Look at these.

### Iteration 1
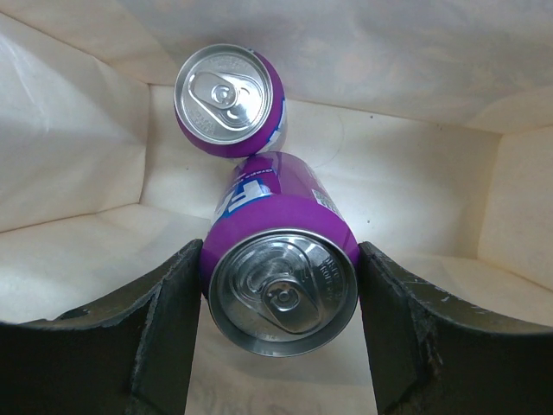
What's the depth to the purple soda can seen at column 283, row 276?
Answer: In camera coordinates, the purple soda can seen at column 283, row 276 has a depth of 12 cm.

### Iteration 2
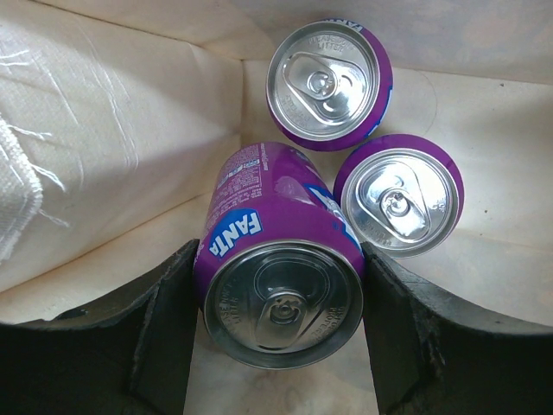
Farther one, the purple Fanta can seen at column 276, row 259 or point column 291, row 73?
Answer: In this photo, of the purple Fanta can seen at column 276, row 259 and point column 291, row 73, the more distant one is point column 291, row 73.
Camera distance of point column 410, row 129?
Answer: Along the camera's viewing axis, point column 410, row 129 is 26 cm out.

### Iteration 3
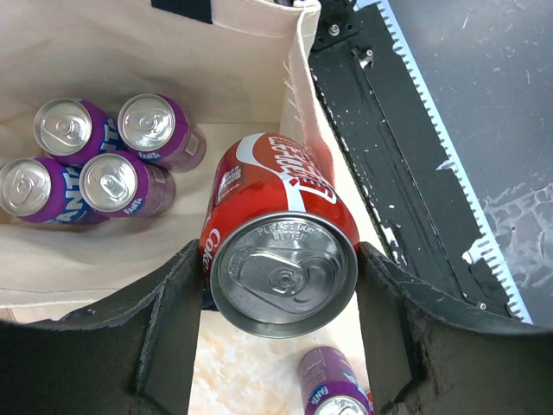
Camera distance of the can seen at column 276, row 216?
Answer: The distance from the camera to the can seen at column 276, row 216 comes out to 11 cm.
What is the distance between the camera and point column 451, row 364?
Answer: The z-distance from the camera to point column 451, row 364 is 6 cm.
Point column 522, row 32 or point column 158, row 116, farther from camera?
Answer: In this photo, of point column 522, row 32 and point column 158, row 116, the more distant one is point column 522, row 32.
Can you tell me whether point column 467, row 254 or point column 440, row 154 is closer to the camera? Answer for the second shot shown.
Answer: From the camera's viewpoint, the closer of point column 467, row 254 and point column 440, row 154 is point column 440, row 154.
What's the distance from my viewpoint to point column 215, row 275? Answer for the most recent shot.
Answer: From the look of it, point column 215, row 275 is 12 cm from the camera.
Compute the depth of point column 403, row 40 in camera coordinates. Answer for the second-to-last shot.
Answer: Looking through the camera, point column 403, row 40 is about 20 cm away.
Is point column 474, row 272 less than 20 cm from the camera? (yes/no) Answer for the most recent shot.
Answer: No
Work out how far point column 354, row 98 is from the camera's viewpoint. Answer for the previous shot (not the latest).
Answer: Point column 354, row 98 sits 16 cm from the camera.
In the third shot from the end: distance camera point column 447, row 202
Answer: Along the camera's viewing axis, point column 447, row 202 is 29 cm out.
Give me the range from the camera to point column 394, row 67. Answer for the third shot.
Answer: Relative to the camera, point column 394, row 67 sits at a depth of 43 cm.
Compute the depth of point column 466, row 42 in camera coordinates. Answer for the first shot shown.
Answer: The camera sees point column 466, row 42 at a depth of 17 cm.
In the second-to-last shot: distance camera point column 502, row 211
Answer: The camera sees point column 502, row 211 at a depth of 25 cm.
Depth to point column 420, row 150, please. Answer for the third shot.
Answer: From the lens, point column 420, row 150 is about 43 cm away.
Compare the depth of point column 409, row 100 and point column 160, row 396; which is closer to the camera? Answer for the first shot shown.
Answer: Out of point column 409, row 100 and point column 160, row 396, closest to the camera is point column 160, row 396.
